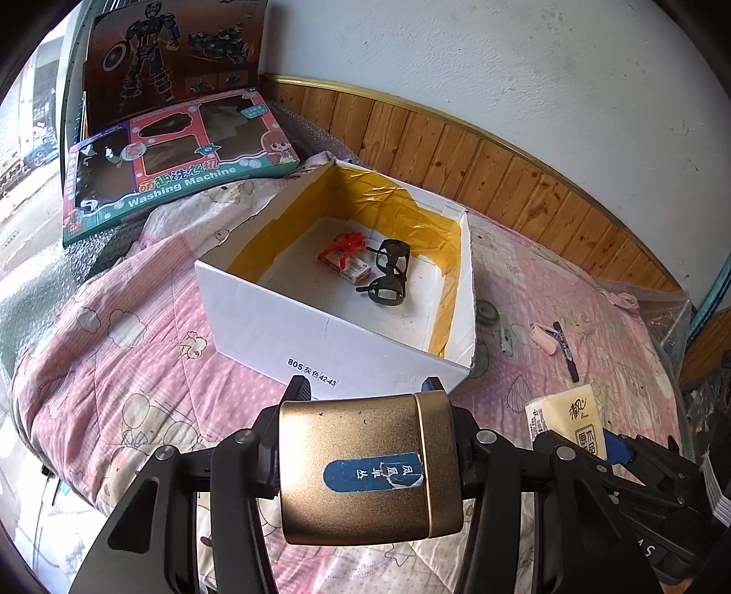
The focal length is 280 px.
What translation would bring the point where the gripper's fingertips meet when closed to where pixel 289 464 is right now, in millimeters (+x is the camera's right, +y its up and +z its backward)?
(-21, -8, 63)

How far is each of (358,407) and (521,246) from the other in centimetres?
75.5

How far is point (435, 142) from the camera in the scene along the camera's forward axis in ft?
1.908

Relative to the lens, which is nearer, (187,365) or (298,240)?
(187,365)

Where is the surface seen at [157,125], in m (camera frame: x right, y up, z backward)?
(-0.433, 0.383, -0.366)

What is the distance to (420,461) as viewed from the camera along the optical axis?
69 millimetres

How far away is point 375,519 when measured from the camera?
0.061 m

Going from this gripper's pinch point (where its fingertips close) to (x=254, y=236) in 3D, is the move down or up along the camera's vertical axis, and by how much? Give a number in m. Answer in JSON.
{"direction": "up", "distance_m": 0.113}

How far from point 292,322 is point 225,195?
1.115 feet

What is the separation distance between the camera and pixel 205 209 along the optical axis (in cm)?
38.4

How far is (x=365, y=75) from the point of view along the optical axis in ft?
1.640

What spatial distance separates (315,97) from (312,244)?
46.3 centimetres

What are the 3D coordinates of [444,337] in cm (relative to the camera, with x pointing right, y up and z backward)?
(8.1, -2.8, -27.8)

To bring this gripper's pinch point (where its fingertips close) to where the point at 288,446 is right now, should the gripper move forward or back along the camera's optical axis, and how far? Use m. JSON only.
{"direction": "back", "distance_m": 0.060}

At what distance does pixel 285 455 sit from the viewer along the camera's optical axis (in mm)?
69

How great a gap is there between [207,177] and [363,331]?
417 millimetres

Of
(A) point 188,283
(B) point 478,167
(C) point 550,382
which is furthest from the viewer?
(B) point 478,167

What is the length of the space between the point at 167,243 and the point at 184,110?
1.247ft

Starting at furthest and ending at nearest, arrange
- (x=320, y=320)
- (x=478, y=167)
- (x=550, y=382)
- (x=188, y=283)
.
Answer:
(x=478, y=167) → (x=550, y=382) → (x=188, y=283) → (x=320, y=320)

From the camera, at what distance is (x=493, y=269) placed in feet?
1.736

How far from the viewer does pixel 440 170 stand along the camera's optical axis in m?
0.628

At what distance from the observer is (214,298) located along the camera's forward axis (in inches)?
8.13

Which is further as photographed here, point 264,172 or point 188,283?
point 264,172

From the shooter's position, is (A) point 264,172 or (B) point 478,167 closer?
(A) point 264,172

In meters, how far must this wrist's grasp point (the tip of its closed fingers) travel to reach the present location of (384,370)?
0.077

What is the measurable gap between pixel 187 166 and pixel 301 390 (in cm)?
48.9

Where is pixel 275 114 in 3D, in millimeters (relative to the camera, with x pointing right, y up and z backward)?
(-232, 504, -567)
